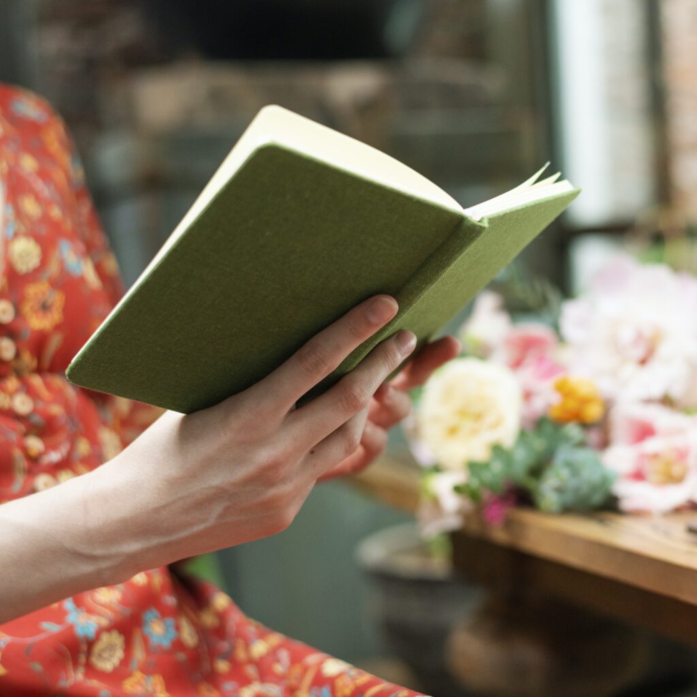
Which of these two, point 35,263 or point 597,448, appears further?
point 597,448

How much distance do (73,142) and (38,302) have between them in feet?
6.16

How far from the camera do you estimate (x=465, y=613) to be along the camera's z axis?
5.79 ft

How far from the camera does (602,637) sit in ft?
4.04

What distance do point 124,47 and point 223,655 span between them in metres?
2.23

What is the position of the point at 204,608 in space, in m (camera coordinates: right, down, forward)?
(-0.13, 0.23, 0.76)

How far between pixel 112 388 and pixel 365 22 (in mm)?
1546

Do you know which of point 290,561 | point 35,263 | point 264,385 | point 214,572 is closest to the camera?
point 264,385

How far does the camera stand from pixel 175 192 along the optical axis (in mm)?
2059

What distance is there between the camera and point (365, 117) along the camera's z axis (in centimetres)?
220

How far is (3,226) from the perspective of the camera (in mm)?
749

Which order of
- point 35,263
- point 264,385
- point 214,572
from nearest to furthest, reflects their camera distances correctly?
1. point 264,385
2. point 35,263
3. point 214,572

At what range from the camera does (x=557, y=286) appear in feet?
7.98

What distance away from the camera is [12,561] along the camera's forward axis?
53 cm

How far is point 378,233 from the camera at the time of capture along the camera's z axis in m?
0.48

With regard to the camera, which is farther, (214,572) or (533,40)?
(533,40)

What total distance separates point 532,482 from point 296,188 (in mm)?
578

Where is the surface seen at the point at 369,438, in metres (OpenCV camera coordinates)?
(0.02, 0.08, 0.80)

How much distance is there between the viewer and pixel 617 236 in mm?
2365

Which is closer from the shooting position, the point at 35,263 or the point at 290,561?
the point at 35,263

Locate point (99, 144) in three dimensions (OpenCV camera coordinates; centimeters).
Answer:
(-65, -53, 225)

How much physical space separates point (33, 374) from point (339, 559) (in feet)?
5.21

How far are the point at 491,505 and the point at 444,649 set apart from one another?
96 cm
